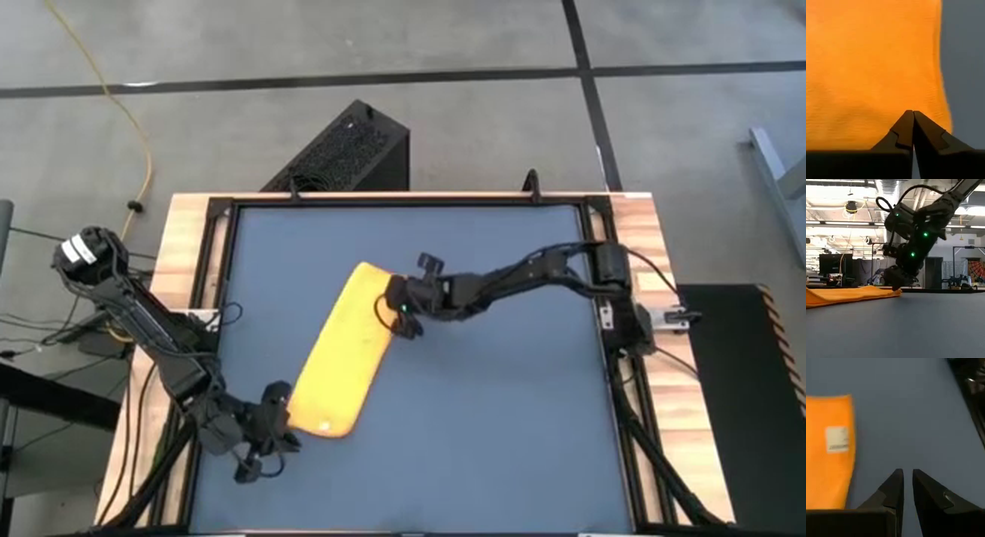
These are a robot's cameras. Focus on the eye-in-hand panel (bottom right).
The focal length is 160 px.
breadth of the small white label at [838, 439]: 24 mm.
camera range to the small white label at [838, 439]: 169 mm.
